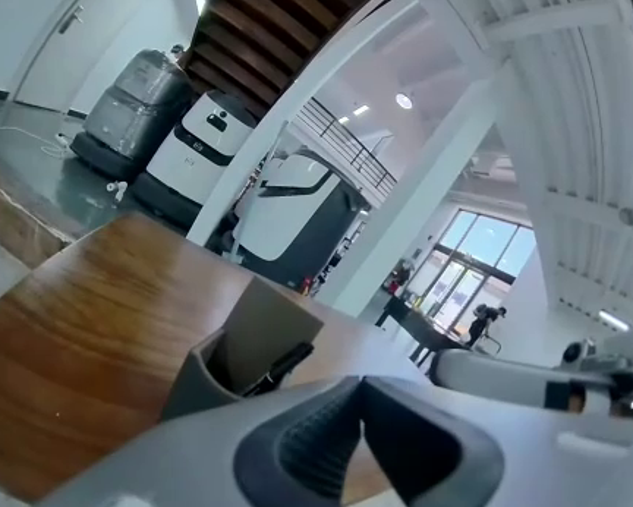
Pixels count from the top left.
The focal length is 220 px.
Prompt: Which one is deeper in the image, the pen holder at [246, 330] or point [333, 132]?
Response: point [333, 132]

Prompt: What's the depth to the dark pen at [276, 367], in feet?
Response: 0.6 ft

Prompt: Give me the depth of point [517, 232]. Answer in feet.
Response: 16.8 ft

